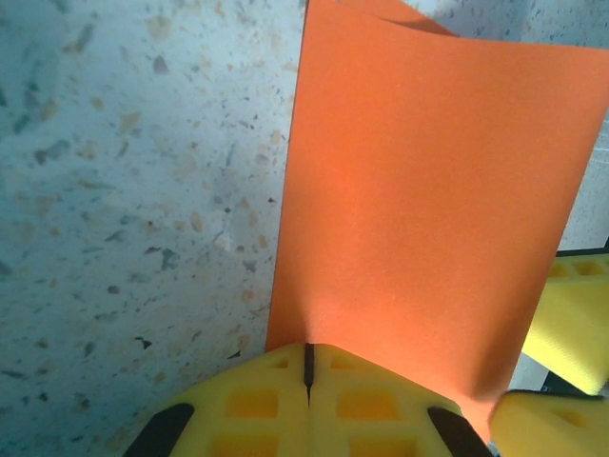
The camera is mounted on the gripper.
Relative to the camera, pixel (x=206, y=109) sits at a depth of 0.056 m.
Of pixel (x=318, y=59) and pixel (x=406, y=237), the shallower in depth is pixel (x=318, y=59).
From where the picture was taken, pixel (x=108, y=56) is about 0.045 m away.
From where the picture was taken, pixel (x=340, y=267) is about 0.089 m away.
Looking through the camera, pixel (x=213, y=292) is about 0.069 m away.
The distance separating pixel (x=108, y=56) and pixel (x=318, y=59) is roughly 0.036 m.
